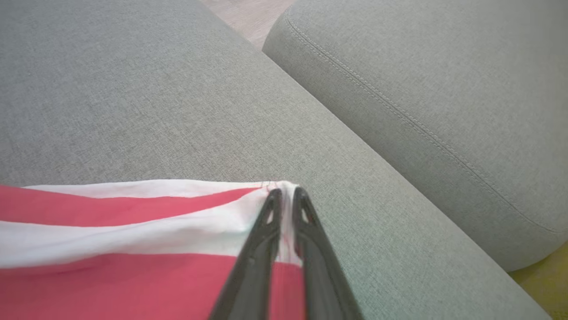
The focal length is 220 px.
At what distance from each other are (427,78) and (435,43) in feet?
0.260

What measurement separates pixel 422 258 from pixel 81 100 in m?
0.332

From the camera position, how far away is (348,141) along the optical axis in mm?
228

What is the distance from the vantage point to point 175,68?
23.2 centimetres

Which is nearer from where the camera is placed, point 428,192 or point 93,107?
point 93,107

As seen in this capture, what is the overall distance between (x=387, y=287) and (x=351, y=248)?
3.7 centimetres

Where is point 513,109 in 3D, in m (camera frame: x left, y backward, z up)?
(-0.323, -0.294, 0.097)

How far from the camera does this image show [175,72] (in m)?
0.229

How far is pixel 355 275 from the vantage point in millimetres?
160

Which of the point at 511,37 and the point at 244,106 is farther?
the point at 511,37

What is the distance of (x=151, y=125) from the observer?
192 mm

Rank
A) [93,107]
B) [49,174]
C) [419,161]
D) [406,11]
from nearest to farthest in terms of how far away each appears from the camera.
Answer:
1. [49,174]
2. [93,107]
3. [419,161]
4. [406,11]

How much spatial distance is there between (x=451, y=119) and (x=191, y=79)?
327mm

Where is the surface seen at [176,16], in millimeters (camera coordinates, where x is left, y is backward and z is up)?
(144, -285, 215)

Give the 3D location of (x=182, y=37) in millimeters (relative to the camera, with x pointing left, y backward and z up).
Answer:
(125, -262, 172)

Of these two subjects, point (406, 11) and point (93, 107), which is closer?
point (93, 107)

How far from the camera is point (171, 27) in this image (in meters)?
0.269

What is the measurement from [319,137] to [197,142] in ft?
0.380

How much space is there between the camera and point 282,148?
20.4 cm

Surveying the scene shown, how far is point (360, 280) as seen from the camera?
0.522 feet

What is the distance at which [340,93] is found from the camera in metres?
0.328

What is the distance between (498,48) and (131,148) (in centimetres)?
55.0

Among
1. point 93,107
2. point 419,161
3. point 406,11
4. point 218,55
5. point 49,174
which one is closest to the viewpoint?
point 49,174
